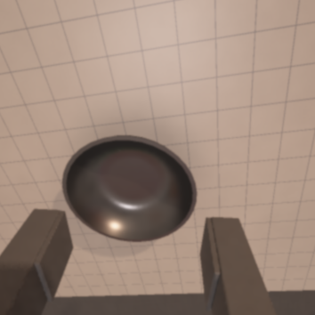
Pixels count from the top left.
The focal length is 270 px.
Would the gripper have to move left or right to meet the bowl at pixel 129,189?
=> left
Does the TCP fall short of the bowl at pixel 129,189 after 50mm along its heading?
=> yes
